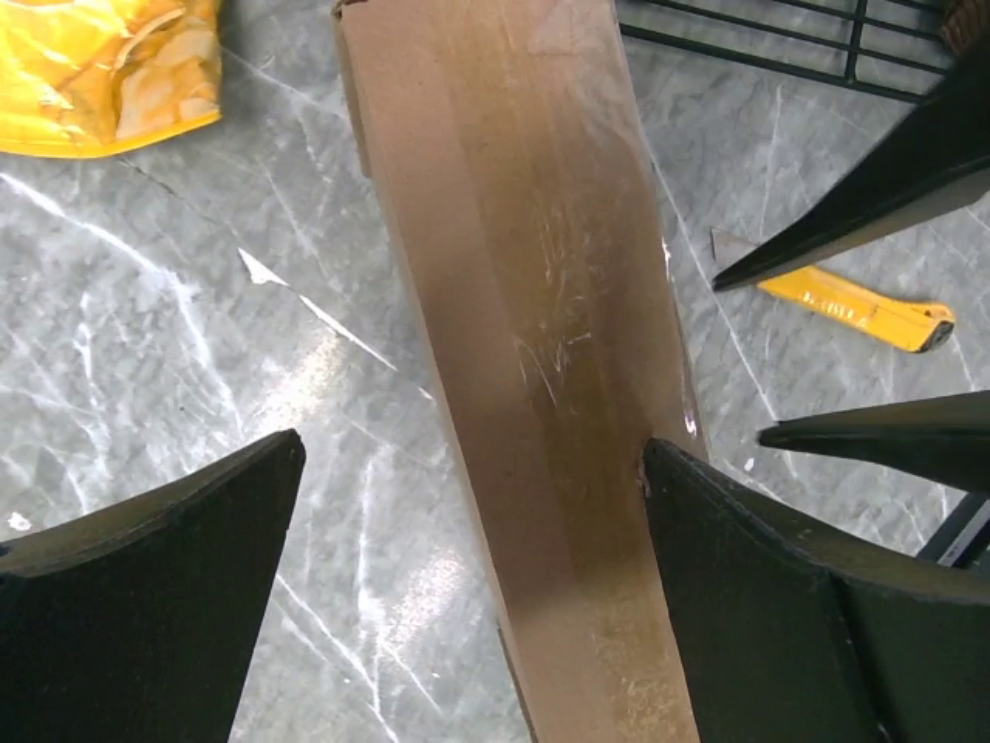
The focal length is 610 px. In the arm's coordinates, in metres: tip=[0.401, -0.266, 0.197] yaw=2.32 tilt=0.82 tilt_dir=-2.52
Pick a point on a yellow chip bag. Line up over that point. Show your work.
Yellow chip bag: at (104, 78)
Spot straight below the gripper: (468, 447)
Error right in the picture ≈ -0.153 m
Error up in the picture ≈ 0.141 m
Picture right, in the arm's axes = (cos(yaw), sin(yaw)) = (cos(2.32), sin(2.32)) = (-0.681, 0.732)
Picture up, in the arm's axes = (-sin(yaw), cos(yaw)) = (-0.732, -0.681)
Move = error right × picture right + error up × picture up = -0.153 × (-0.681, 0.732) + 0.141 × (-0.732, -0.681) = (0.001, -0.208) m
Target = tip + move = (0.401, -0.266) + (0.001, -0.208) = (0.402, -0.474) m
Distance to move = √(0.001² + (-0.208)²) = 0.208 m
Lined up to begin with (within 0.02 m)? 0.208 ≥ 0.02, so no
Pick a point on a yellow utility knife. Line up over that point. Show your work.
Yellow utility knife: at (913, 325)
Spot straight below the gripper: (468, 447)
Error right in the picture ≈ 0.273 m
Error up in the picture ≈ 0.035 m
Picture right, in the arm's axes = (cos(yaw), sin(yaw)) = (cos(2.32), sin(2.32)) = (-0.681, 0.732)
Picture up, in the arm's axes = (-sin(yaw), cos(yaw)) = (-0.732, -0.681)
Move = error right × picture right + error up × picture up = 0.273 × (-0.681, 0.732) + 0.035 × (-0.732, -0.681) = (-0.212, 0.176) m
Target = tip + move = (0.401, -0.266) + (-0.212, 0.176) = (0.189, -0.090) m
Distance to move = √((-0.212)² + 0.176²) = 0.276 m
Lined up to begin with (within 0.02 m)? 0.276 ≥ 0.02, so no
